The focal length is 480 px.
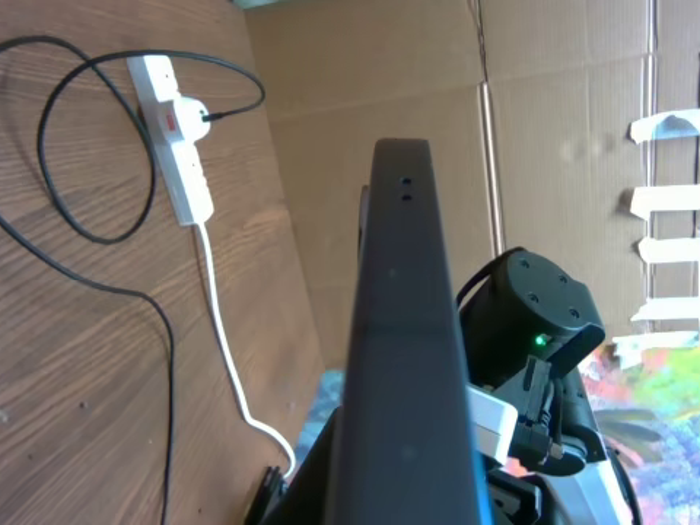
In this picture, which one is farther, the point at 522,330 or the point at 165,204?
the point at 165,204

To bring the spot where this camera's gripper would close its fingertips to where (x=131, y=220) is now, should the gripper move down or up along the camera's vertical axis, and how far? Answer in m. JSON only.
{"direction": "up", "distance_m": 0.079}

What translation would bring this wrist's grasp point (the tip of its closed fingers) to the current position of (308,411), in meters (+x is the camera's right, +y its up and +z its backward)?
(-0.089, -0.277, -0.895)

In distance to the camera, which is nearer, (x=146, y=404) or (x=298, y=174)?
(x=146, y=404)

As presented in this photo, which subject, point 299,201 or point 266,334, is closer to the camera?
point 266,334

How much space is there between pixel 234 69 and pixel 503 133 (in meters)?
0.518

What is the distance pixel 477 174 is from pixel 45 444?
2.710 ft

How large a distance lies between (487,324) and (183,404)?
42.5 centimetres

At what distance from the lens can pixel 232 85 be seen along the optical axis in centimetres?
83.6

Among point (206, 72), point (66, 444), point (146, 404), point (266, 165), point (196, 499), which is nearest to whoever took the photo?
point (66, 444)

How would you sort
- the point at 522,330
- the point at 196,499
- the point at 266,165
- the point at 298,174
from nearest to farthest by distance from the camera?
the point at 522,330, the point at 196,499, the point at 266,165, the point at 298,174

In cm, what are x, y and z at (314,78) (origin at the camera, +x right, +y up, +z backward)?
(-7.0, 36.7, -94.5)

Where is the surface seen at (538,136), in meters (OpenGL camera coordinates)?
(0.372, 0.248, -0.912)

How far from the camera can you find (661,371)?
3.412ft

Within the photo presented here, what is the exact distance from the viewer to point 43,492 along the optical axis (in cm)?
37.4

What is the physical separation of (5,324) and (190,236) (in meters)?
0.286

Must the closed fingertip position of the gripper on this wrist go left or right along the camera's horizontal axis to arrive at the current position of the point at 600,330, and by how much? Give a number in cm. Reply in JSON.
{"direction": "right", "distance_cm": 14.2}

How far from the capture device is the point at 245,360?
0.742 meters

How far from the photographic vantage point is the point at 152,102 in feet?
1.844

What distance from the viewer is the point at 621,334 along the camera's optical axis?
1.023 m

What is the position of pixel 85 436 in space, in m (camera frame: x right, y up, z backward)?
(-0.230, -0.152, -0.421)

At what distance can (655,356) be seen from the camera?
40.54 inches

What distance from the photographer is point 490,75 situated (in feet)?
2.919

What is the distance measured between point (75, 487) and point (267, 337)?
44.7 cm

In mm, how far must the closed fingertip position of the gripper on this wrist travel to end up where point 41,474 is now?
391

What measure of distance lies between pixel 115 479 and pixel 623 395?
3.509 ft

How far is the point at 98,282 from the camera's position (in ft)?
1.515
